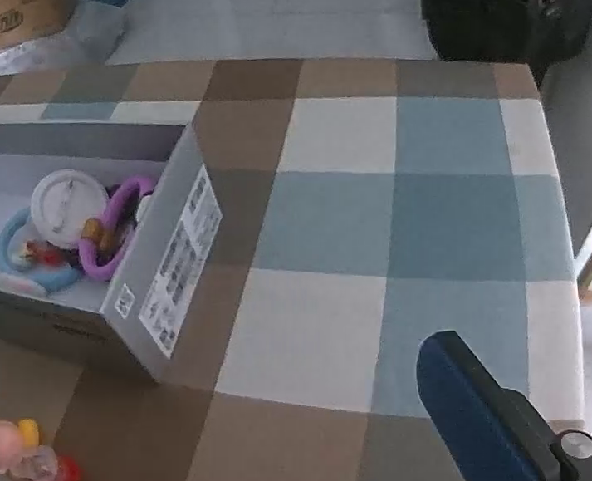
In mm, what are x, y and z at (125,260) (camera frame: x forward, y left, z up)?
(167, 57, -7)

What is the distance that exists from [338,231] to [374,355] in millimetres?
64

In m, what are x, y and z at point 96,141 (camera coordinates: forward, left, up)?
(0.227, 0.094, 0.047)

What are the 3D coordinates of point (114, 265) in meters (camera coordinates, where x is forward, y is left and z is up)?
(0.202, 0.074, -0.011)

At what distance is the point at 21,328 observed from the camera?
0.19m

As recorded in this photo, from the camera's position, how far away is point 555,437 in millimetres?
76

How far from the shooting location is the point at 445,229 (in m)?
0.23

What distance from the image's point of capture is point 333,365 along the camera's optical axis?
20.0 centimetres

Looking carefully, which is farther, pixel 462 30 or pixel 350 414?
pixel 462 30

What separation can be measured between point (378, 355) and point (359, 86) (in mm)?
171

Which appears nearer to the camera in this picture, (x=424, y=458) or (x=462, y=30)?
(x=424, y=458)

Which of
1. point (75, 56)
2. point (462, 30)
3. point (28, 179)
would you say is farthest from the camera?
point (75, 56)

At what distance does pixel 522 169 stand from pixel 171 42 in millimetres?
1064

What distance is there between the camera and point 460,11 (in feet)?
1.42

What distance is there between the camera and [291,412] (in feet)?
0.62

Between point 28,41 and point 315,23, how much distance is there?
2.191 feet

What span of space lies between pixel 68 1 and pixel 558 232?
1180mm

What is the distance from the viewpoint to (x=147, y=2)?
4.184 feet

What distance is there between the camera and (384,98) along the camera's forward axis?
29.1 centimetres

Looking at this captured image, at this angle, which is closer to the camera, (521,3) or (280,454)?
(280,454)

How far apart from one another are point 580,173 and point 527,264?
0.985 feet

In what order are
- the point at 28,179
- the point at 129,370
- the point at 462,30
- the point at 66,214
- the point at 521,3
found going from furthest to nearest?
the point at 462,30, the point at 521,3, the point at 28,179, the point at 66,214, the point at 129,370

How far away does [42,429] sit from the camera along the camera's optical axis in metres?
0.19
